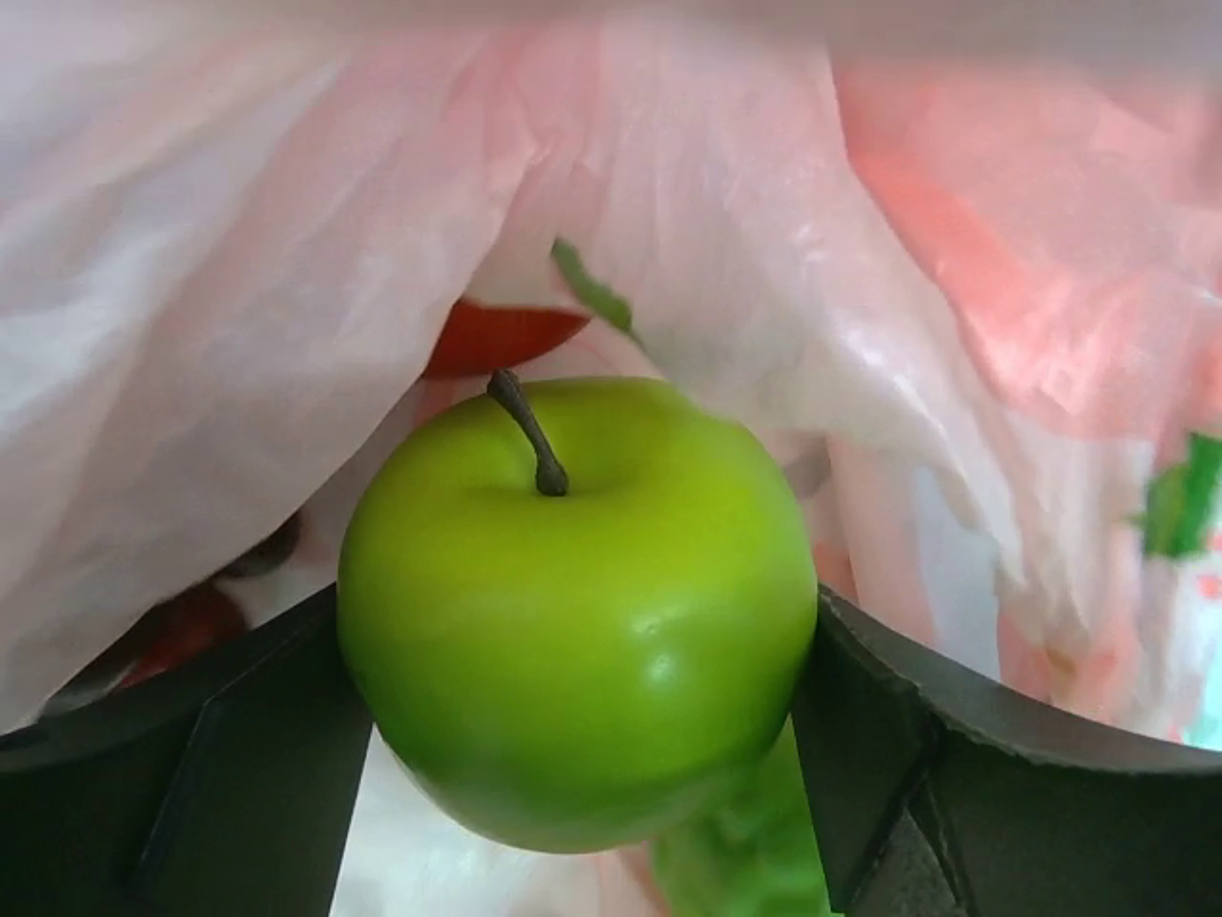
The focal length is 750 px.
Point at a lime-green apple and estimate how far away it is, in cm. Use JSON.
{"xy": [573, 612], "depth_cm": 9.4}
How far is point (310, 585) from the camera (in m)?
0.161
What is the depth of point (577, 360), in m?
0.168
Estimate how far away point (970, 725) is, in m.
0.074
